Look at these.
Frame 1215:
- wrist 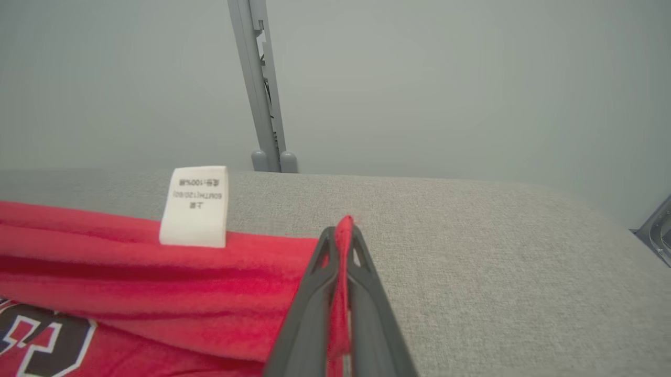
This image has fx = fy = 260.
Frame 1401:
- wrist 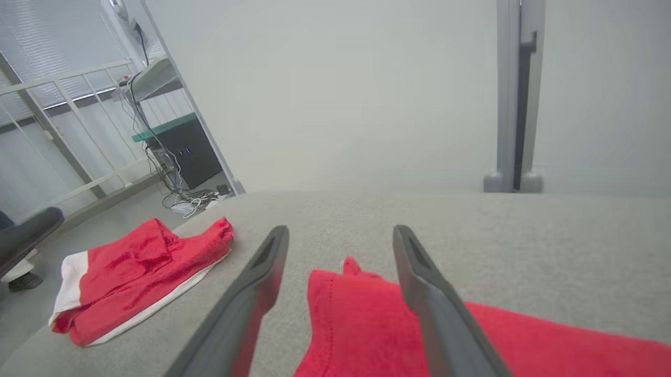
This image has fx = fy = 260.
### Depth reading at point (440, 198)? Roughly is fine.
324 mm.

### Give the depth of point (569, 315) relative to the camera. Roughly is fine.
155 mm.

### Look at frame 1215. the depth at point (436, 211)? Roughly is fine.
255 mm.

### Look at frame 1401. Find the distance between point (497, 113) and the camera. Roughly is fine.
499 mm.

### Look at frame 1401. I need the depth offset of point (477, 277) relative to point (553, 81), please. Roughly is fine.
-230 mm.

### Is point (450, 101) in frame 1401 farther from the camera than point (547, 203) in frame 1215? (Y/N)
Y.

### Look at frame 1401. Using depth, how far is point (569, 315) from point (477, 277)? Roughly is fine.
57 mm.

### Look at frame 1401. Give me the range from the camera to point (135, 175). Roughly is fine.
2392 mm.

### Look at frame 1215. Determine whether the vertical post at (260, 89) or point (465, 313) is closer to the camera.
Point (465, 313).

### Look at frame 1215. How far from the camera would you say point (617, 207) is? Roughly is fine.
585 mm.

